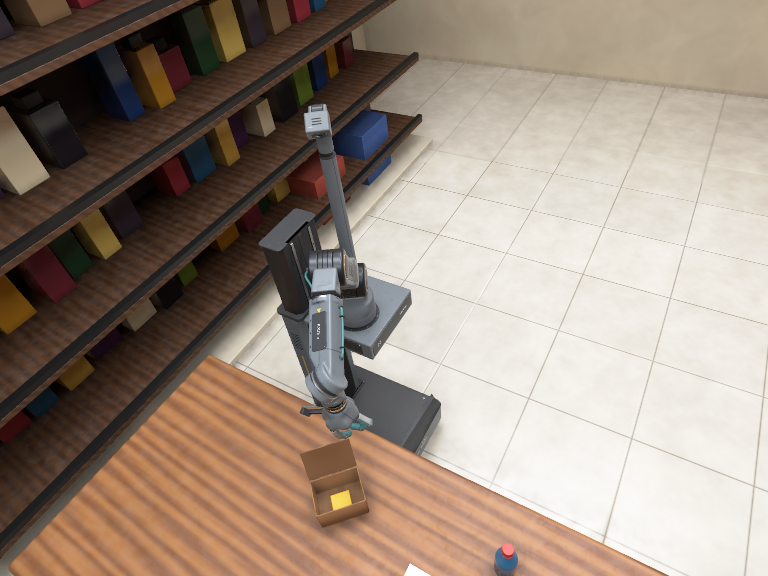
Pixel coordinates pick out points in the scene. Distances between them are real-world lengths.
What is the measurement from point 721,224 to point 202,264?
11.103 feet

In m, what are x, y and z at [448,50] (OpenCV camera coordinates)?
(0.699, -2.572, 5.590)

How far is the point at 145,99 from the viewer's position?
2.575 m

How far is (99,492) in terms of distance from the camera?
170.9 centimetres

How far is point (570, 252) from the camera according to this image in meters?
3.373

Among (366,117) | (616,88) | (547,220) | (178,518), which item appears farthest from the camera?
(616,88)

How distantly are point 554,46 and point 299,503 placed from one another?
493.6 cm

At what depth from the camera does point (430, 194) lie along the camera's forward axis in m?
3.986

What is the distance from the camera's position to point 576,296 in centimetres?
310.4

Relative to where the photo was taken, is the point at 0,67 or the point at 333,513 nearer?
the point at 333,513

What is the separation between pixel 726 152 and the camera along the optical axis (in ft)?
12.959

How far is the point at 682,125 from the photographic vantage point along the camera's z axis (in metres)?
4.277

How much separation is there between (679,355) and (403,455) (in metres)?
1.847

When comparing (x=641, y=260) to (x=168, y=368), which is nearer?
(x=168, y=368)

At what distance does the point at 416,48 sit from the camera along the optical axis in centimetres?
576.5

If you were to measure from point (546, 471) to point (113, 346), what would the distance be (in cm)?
234.5

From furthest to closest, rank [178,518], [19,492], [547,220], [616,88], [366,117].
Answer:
1. [616,88]
2. [366,117]
3. [547,220]
4. [19,492]
5. [178,518]

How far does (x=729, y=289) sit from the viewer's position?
301.4 centimetres

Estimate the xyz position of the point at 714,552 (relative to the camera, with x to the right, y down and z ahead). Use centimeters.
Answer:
(133.2, 106.6, 207.9)

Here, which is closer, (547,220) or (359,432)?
(359,432)

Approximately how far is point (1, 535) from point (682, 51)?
225.01 inches

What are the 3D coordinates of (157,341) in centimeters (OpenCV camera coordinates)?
(-124.5, 29.4, 283.7)

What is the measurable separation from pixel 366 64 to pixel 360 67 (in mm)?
62
